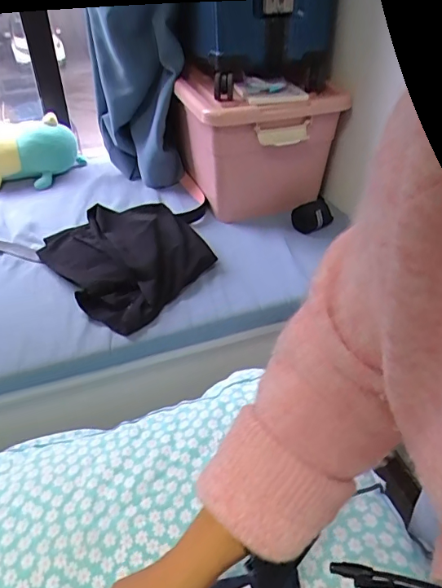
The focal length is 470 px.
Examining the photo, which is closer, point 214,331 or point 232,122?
point 214,331

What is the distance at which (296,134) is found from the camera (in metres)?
1.142

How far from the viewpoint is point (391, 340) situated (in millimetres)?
269

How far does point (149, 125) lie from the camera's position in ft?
4.657

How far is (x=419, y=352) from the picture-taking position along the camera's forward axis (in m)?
0.272

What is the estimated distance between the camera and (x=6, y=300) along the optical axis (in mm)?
1026

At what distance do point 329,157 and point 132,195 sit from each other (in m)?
0.571

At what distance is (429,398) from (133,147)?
4.487 feet

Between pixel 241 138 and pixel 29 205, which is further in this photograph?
pixel 29 205

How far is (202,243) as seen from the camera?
105.0 centimetres

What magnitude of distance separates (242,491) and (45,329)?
774mm

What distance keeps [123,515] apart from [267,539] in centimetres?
30.3

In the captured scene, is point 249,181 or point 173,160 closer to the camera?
point 249,181

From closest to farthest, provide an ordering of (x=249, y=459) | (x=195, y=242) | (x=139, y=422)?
1. (x=249, y=459)
2. (x=139, y=422)
3. (x=195, y=242)

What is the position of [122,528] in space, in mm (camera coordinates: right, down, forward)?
(-122, 292, 583)

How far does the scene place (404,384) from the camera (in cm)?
29.6

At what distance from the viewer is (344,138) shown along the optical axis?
1.213 m

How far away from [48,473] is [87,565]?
14.8cm

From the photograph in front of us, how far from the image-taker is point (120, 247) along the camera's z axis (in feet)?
3.411

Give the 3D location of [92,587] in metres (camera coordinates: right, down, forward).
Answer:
(-0.147, 0.337, 0.537)

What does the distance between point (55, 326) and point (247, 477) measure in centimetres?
76.1

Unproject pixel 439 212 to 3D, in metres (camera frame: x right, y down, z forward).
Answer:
(0.101, -0.037, 0.217)

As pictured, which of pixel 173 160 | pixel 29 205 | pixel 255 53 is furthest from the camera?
pixel 173 160
